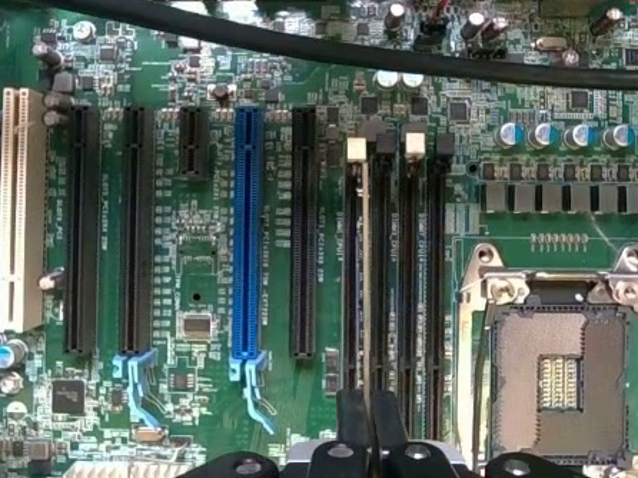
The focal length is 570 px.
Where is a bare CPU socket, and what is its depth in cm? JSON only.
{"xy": [561, 378], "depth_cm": 20.8}
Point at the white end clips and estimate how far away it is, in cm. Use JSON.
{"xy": [356, 148], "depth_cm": 19.1}
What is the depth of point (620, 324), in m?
0.207
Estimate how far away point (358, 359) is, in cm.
20.7
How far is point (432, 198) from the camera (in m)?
0.208
